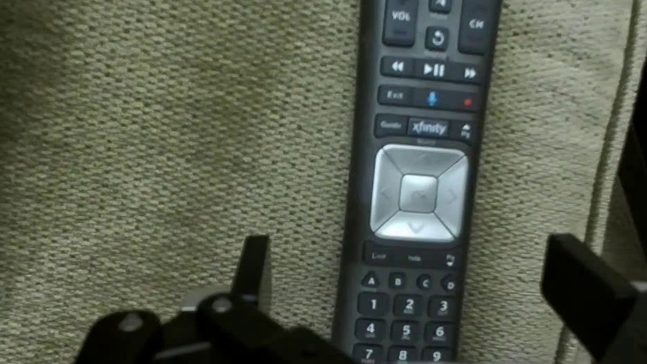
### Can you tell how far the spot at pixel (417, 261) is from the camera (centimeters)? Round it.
18 cm

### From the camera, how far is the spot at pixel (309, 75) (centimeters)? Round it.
19 cm

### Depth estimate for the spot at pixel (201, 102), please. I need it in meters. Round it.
0.19 m

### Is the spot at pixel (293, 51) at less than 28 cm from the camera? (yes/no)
yes

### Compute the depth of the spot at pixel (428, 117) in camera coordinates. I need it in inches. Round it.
7 in

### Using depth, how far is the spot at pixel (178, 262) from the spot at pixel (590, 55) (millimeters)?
186 mm

